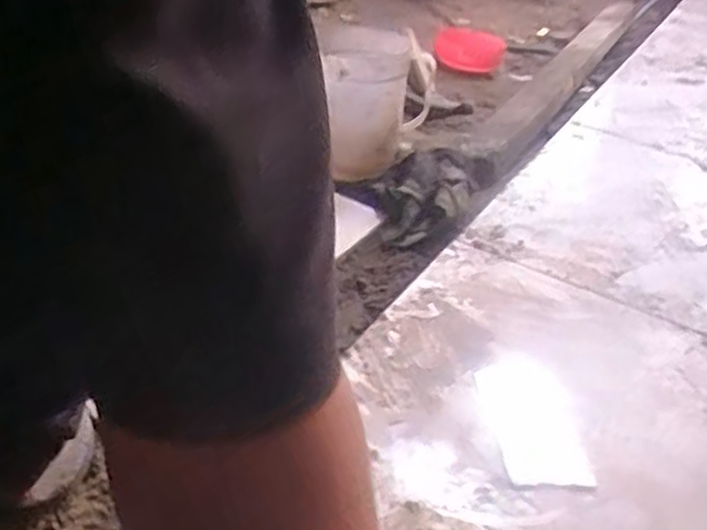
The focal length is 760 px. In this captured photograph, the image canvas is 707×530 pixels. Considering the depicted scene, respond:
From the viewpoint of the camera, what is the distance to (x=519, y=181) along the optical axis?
932 mm

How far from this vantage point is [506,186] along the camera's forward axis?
2.964 feet

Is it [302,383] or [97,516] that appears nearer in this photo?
[302,383]

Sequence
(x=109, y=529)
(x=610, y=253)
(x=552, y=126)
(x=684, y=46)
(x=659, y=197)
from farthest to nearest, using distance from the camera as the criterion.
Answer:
(x=684, y=46)
(x=552, y=126)
(x=659, y=197)
(x=610, y=253)
(x=109, y=529)

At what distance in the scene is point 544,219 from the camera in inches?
33.06

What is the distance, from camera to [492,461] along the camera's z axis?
54.4cm

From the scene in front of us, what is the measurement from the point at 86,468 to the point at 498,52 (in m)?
1.005

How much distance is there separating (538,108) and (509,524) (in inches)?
29.53

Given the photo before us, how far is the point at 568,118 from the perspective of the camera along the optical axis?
1132 mm

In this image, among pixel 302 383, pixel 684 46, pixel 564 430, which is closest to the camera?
pixel 302 383

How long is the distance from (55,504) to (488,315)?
0.382 metres

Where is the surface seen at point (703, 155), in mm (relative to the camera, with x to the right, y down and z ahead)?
(460, -144, 1011)

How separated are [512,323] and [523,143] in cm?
44.0

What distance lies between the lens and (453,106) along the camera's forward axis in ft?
3.788

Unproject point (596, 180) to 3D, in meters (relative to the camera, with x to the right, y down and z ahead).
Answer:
(0.304, -0.106, 0.960)

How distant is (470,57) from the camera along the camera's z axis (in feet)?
4.179

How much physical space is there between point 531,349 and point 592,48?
2.864ft

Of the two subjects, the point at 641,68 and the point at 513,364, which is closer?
the point at 513,364

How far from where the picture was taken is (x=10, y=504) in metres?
0.518

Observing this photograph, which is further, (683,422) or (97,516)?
(683,422)

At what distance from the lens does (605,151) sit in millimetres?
1002

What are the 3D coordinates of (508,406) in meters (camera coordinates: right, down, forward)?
(0.119, 0.109, 0.588)

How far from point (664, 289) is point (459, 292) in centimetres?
21.3
